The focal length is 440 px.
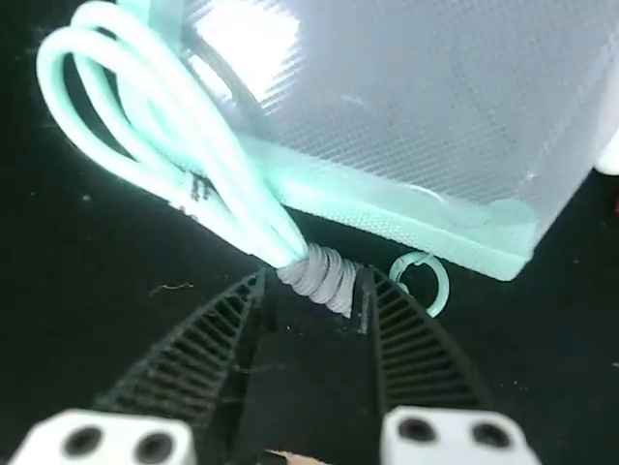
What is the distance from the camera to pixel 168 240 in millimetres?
155

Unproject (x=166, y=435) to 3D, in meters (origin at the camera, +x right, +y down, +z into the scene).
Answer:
(-0.023, 0.036, 0.075)

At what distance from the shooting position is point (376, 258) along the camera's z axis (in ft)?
0.502

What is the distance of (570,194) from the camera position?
0.459ft

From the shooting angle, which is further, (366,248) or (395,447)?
(366,248)

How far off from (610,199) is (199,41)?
13.6cm

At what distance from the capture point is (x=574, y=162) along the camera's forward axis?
13.5 centimetres

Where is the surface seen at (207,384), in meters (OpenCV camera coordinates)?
(-0.020, 0.032, 0.090)

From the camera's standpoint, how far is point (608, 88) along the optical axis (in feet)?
0.415

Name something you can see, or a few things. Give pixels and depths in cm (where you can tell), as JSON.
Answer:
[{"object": "cord", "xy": [146, 126]}, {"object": "small teal ring", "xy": [423, 281]}, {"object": "pouch", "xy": [406, 116], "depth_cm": 13.3}]

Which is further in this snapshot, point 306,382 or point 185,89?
point 306,382

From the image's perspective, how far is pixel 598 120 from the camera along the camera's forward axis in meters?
0.130

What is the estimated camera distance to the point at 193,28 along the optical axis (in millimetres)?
125

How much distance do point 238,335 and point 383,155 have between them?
2.80 inches

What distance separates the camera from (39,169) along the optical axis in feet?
0.476

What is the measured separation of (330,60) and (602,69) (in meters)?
0.077

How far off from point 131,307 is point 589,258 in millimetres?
165
